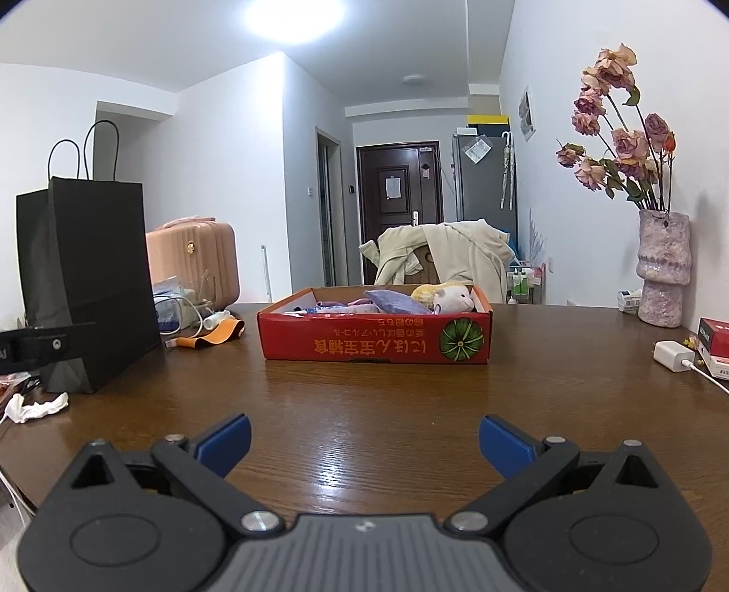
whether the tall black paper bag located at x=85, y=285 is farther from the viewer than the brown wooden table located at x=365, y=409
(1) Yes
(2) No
(1)
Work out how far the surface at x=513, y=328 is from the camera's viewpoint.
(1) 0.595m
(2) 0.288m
(1)
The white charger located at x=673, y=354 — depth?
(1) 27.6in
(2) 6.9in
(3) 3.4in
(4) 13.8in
(4)
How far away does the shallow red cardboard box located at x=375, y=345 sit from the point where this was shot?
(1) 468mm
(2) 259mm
(1)
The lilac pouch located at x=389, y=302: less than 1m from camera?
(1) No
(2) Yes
(2)
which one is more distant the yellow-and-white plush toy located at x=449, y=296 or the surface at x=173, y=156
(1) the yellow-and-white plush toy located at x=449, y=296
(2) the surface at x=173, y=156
(2)
